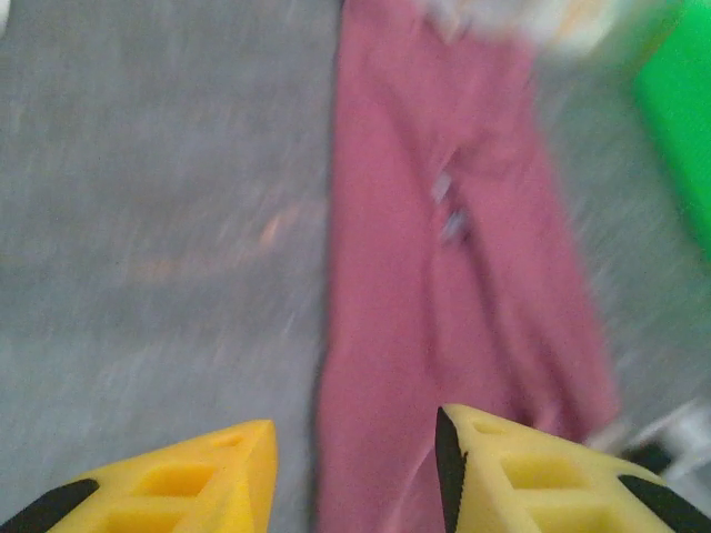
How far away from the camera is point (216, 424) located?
23.2 cm

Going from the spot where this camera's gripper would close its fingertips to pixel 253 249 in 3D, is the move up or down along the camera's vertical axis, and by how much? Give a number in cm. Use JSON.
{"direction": "up", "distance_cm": 4.6}

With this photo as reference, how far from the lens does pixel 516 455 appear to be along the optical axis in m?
0.070

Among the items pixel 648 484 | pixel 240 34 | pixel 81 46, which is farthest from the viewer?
pixel 240 34

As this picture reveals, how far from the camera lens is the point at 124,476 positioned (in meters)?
0.067

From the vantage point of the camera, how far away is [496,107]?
0.434m

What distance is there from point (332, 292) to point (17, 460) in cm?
18.1

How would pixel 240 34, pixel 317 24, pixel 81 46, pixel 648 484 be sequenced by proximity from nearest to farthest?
pixel 648 484 → pixel 81 46 → pixel 240 34 → pixel 317 24

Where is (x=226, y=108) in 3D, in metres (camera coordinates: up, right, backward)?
(0.115, -0.090, -0.315)

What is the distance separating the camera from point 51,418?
20.8cm

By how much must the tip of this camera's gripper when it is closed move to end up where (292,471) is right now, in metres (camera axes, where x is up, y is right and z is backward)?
(-0.076, -0.032, -0.143)

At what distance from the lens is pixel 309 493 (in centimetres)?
23.6

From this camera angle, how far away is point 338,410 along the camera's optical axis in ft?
0.836

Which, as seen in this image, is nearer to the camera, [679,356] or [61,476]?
[61,476]

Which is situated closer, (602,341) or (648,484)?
(648,484)

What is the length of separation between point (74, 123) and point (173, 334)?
14.9 cm

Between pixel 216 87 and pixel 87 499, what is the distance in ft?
1.024

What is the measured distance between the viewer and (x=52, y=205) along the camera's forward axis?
0.245m

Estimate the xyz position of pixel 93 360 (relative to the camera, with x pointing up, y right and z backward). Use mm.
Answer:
(-48, -132, -223)

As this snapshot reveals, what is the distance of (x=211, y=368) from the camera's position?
24.3cm

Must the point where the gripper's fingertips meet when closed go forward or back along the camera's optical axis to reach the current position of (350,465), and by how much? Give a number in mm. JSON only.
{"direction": "forward", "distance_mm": 151}

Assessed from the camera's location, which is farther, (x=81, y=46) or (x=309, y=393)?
(x=81, y=46)

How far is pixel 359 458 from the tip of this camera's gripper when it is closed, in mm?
171

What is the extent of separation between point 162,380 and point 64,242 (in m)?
0.095

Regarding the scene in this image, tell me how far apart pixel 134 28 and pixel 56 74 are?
7.0 centimetres

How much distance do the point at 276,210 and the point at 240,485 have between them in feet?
0.794

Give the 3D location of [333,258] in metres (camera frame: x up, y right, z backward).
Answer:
(0.006, -0.011, -0.298)
